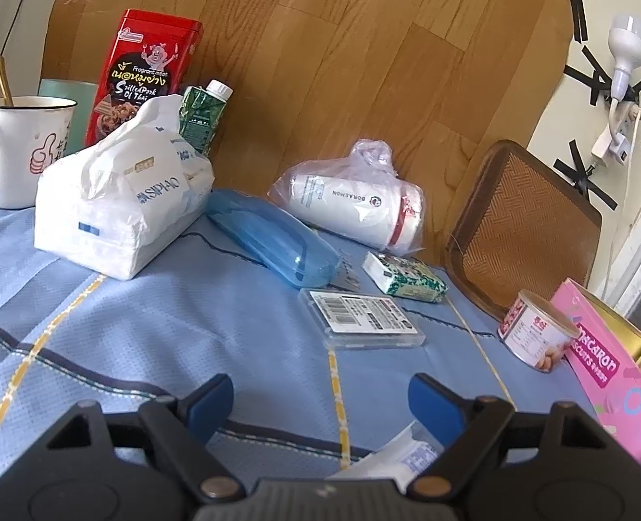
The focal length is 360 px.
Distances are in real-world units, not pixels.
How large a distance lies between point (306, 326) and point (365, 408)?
0.238 feet

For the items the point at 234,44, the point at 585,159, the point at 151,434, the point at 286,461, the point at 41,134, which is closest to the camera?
the point at 151,434

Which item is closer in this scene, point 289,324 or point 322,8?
point 289,324

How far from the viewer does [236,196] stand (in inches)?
12.98

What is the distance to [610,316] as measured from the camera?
1.520 ft

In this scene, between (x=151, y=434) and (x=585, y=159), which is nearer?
(x=151, y=434)

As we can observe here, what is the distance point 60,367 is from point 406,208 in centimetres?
38.1

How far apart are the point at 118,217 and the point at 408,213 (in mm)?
324

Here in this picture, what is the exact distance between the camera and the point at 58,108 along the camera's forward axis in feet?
0.69

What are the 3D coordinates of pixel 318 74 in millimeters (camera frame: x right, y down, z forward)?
(-4, -258, 447)

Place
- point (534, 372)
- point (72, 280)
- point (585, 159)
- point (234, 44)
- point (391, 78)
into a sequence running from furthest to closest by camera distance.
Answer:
point (585, 159), point (391, 78), point (234, 44), point (534, 372), point (72, 280)

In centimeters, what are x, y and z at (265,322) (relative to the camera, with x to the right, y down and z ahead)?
(-3.5, 3.9, 22.3)

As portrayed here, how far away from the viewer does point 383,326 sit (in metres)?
0.26

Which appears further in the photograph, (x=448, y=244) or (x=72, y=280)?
(x=448, y=244)

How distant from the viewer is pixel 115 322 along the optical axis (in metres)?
0.16

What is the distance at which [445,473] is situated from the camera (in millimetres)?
59

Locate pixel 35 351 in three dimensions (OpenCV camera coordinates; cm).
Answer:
(-13.3, 3.8, 12.3)

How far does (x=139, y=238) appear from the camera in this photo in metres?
0.19

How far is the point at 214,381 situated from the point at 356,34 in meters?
0.48

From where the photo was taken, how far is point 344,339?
0.754ft

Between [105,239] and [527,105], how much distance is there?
606 millimetres

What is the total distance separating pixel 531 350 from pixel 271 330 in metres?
0.27

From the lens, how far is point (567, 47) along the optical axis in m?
0.43
